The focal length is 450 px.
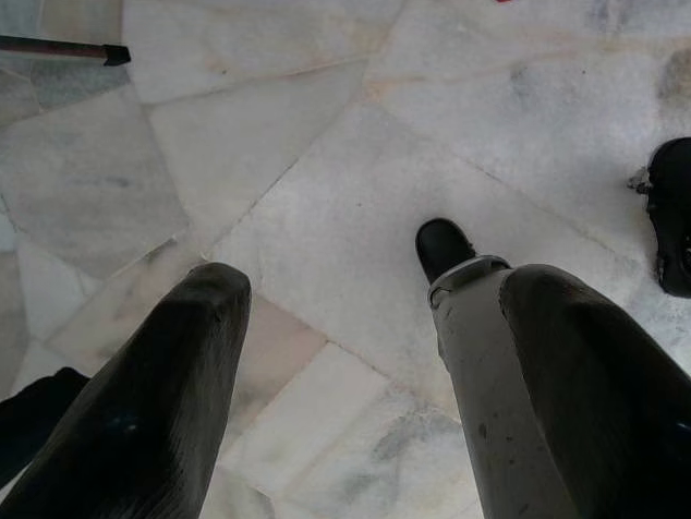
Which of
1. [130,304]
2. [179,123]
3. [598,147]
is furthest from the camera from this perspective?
[130,304]

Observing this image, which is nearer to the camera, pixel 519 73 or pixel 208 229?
pixel 519 73

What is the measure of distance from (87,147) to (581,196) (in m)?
0.729

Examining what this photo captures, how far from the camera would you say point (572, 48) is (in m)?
0.554

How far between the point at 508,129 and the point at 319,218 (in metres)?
0.284

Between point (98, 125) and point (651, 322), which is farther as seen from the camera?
point (98, 125)

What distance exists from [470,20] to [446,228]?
0.271m

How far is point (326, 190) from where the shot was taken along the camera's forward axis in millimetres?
629

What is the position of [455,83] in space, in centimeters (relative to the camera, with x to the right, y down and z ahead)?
(14.6, -23.4, 58.1)

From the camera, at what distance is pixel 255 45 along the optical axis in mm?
612

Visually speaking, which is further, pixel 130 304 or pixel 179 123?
pixel 130 304

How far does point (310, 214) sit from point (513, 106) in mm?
312

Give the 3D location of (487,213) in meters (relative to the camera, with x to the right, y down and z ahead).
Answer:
(0.196, -0.063, 0.602)

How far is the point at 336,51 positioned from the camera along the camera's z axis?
596 millimetres

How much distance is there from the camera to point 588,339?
0.226 feet

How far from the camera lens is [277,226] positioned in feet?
2.131

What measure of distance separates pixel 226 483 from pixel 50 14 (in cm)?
79.1

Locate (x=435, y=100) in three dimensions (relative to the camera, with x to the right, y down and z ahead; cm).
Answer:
(12.1, -21.3, 58.8)

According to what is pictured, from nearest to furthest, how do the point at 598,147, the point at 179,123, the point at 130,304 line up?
the point at 598,147 < the point at 179,123 < the point at 130,304

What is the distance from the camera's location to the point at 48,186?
28.09 inches

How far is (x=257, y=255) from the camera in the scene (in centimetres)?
66.2

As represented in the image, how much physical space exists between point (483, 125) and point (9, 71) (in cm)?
72.8

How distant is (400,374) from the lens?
65.2cm
